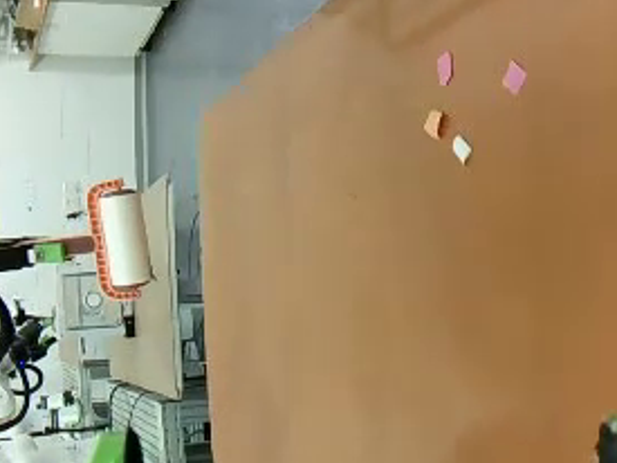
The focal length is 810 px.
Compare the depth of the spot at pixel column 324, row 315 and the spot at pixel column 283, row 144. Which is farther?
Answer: The spot at pixel column 283, row 144
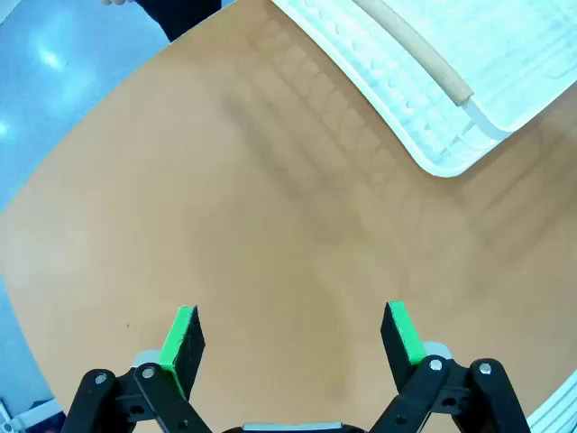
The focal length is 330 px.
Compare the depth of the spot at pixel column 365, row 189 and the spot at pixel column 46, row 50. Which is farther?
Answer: The spot at pixel column 46, row 50
